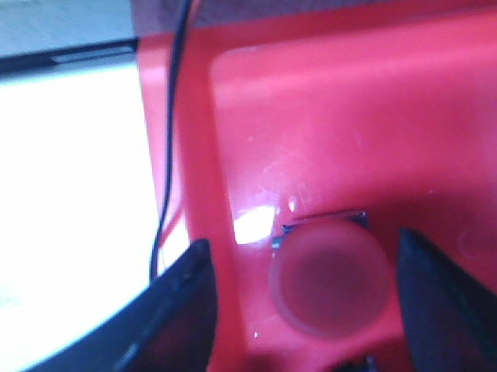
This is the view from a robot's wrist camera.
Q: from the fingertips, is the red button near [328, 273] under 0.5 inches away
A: no
